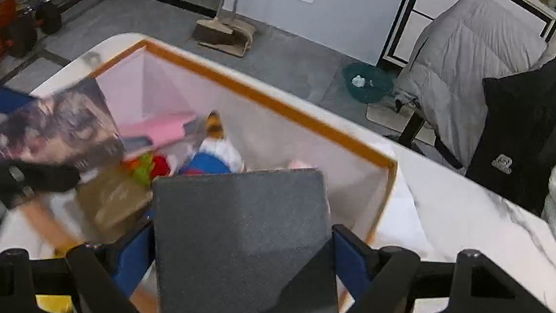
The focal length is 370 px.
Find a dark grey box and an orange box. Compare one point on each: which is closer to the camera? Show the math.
Dark grey box: pixel (243, 243), depth ≈ 12.4 cm
Orange box: pixel (275, 101), depth ≈ 34.2 cm
Comparison: 12.4 < 34.2
Answer: dark grey box
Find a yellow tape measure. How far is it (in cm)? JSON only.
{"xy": [54, 304], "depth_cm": 26.7}
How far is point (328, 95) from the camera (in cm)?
174.2
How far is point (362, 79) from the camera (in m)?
1.788
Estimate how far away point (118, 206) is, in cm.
32.1
